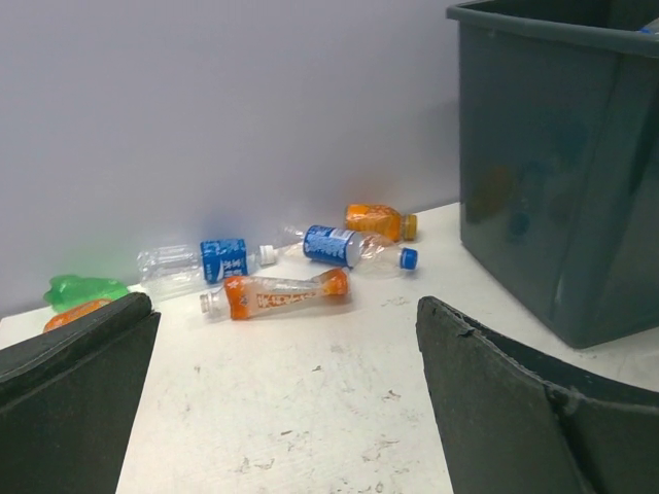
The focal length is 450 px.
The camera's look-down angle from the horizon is 35°.
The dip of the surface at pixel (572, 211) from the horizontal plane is 87°.
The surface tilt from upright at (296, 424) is 90°.
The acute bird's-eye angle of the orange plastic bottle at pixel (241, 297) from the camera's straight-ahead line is 90°.
